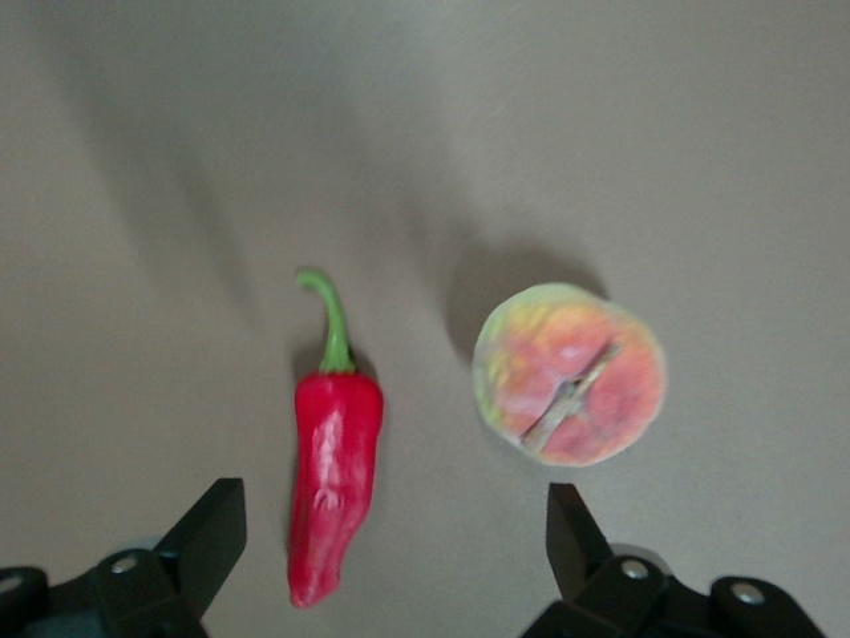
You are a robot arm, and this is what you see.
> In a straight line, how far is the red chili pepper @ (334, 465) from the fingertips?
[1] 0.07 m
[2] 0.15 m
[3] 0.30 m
1
